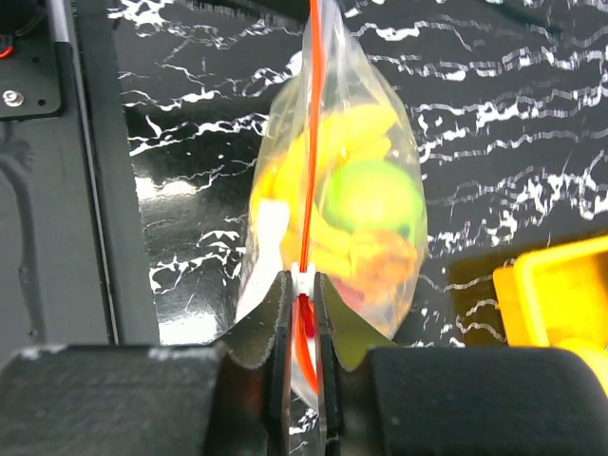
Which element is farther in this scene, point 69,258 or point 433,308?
point 433,308

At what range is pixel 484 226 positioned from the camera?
412mm

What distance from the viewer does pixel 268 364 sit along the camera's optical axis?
0.064 metres

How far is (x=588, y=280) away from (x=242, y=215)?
40.1 cm

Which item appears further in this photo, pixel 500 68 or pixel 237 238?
pixel 500 68

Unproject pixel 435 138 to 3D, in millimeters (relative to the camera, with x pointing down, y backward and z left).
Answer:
(-104, -413, -142)

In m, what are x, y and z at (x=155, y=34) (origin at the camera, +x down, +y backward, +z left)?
(-0.194, -0.363, 0.150)

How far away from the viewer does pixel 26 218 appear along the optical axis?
0.317 meters

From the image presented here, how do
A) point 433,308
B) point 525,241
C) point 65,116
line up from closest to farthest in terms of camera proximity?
point 65,116, point 433,308, point 525,241

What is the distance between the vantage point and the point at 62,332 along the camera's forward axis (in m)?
0.312

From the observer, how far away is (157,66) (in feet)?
1.178

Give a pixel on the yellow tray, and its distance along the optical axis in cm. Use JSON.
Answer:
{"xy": [551, 285], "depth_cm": 41.6}

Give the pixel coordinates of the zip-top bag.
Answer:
[361, 218]

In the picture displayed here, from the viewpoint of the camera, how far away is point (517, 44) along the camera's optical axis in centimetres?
45.4

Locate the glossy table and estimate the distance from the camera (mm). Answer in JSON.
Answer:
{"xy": [180, 190], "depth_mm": 350}

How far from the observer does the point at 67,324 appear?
1.030ft

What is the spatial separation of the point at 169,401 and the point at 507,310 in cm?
42.2

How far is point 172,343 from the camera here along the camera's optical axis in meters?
0.343

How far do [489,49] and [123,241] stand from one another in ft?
1.513

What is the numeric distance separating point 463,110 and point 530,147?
0.314 ft
